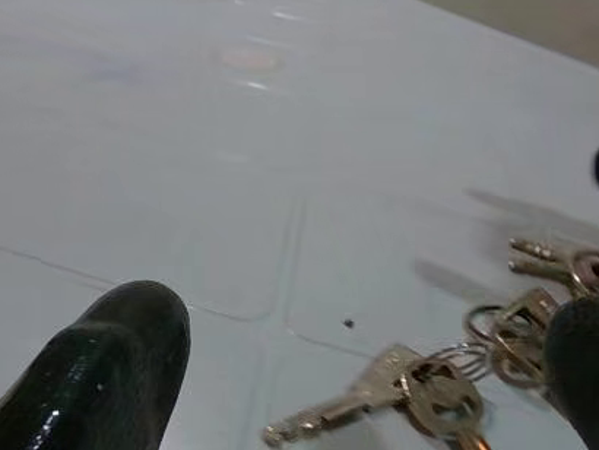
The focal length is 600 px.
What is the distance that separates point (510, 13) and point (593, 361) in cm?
97.5

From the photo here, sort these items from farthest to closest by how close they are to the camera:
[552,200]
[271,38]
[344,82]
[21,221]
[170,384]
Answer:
[271,38] > [344,82] > [552,200] > [21,221] > [170,384]

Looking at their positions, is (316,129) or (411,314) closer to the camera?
(411,314)

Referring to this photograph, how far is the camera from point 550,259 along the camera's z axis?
228 millimetres

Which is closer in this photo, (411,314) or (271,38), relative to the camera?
(411,314)

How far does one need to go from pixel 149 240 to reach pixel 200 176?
0.181 feet

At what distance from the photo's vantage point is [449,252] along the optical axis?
0.227m

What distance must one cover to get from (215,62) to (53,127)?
0.151 m

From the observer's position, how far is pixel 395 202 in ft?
0.846

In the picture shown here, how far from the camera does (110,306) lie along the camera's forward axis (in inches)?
3.43

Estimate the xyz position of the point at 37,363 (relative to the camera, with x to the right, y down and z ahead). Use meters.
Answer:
(-0.031, 0.016, 0.070)

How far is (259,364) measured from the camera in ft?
0.537

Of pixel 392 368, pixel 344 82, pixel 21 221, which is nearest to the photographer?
pixel 392 368

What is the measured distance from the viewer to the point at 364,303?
19.2 cm

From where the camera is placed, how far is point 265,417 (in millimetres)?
148

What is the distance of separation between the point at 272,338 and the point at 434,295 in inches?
2.42

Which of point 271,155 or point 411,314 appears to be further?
point 271,155

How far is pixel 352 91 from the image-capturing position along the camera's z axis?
1.272ft

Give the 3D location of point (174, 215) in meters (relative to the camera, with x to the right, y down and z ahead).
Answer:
(-0.047, -0.003, 0.228)

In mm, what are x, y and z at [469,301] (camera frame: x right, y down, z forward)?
(58, 26, 199)

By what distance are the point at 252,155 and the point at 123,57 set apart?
0.164 metres

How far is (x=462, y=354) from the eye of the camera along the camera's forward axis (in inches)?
6.92
